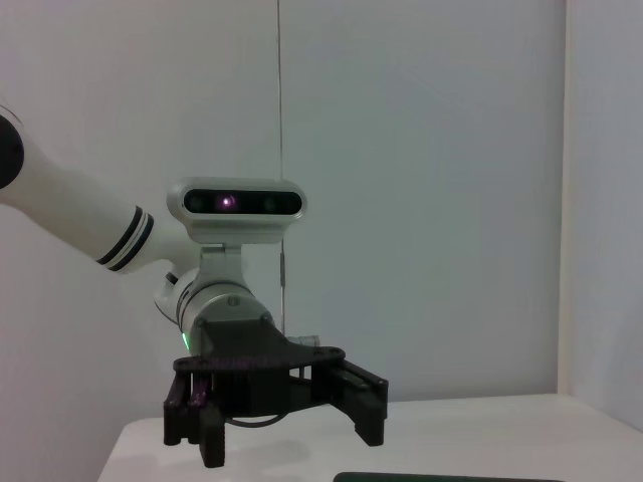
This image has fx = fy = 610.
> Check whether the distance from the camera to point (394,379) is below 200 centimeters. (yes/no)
Yes
